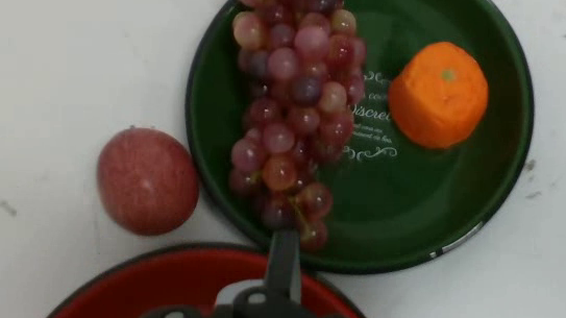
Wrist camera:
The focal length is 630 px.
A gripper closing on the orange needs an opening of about 6.0 cm.
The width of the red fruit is 5.8 cm.
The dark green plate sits 41.2 cm from the camera.
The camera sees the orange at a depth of 38.5 cm.
